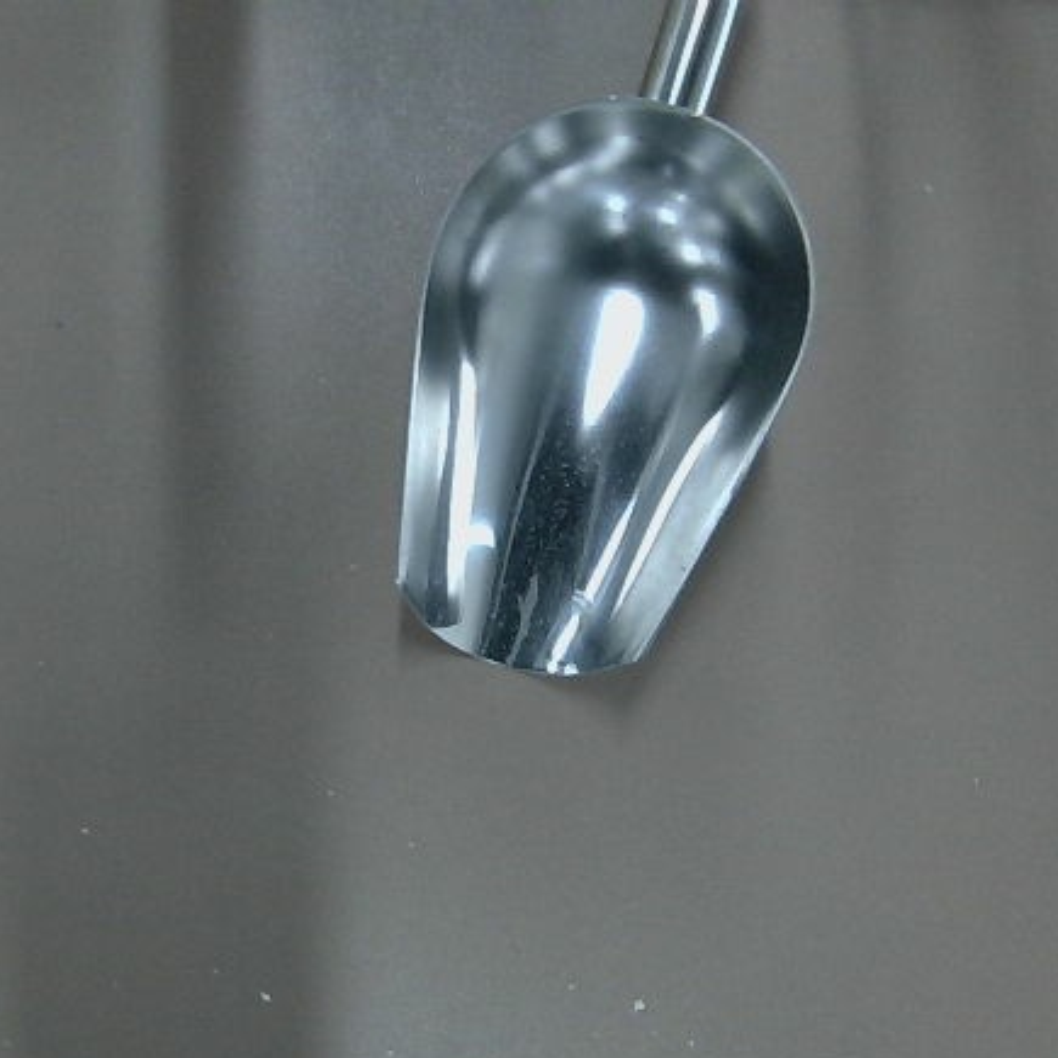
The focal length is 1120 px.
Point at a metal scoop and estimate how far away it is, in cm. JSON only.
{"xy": [606, 463], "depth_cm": 29.7}
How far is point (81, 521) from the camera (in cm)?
32.2
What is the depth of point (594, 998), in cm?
31.2
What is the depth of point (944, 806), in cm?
31.4
